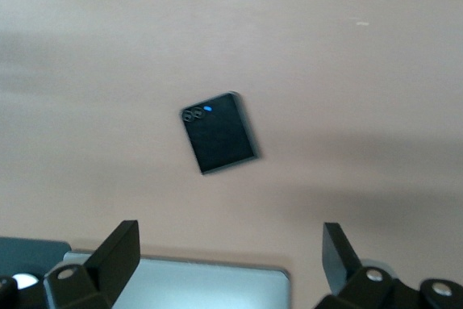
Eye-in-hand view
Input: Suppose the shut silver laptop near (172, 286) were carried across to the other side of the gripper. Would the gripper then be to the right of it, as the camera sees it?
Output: no
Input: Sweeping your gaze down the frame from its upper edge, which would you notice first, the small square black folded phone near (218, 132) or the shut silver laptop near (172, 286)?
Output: the small square black folded phone
